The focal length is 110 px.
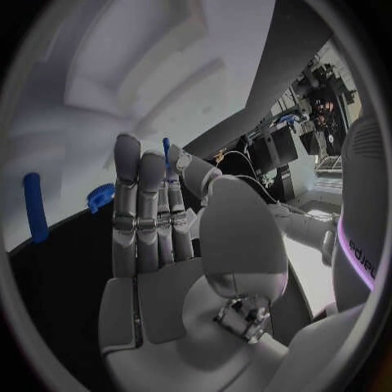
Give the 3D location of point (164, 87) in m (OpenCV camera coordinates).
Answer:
(-0.025, -0.072, 0.072)

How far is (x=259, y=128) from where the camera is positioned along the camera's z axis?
87.8 centimetres

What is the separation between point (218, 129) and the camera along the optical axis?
27.5 cm

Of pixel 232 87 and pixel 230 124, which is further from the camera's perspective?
pixel 230 124

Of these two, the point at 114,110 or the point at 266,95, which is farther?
the point at 266,95

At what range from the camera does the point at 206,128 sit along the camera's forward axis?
213 mm

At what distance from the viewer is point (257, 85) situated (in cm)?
13.0

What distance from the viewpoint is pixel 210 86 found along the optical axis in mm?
96

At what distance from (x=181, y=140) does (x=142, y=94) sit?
0.465 ft

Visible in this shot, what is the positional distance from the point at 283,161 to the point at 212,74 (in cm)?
118.5

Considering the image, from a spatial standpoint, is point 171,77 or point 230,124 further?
point 230,124

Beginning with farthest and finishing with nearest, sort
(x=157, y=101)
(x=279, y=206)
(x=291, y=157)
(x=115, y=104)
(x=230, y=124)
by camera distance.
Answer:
(x=291, y=157) → (x=279, y=206) → (x=230, y=124) → (x=157, y=101) → (x=115, y=104)

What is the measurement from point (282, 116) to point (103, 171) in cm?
118.6

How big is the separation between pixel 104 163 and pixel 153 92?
0.099 metres

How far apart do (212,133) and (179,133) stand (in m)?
0.146

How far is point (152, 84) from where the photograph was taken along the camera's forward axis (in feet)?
0.209

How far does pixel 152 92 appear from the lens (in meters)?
0.071

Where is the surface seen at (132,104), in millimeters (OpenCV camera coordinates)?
(-51, -60, 70)

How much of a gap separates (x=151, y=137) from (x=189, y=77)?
81 mm

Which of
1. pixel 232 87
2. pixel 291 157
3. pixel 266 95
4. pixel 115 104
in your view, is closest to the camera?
pixel 115 104

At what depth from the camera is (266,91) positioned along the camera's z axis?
154 mm

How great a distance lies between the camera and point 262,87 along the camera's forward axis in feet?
0.457

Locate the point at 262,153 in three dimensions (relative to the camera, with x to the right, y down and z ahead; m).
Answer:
(0.681, -0.339, 0.939)
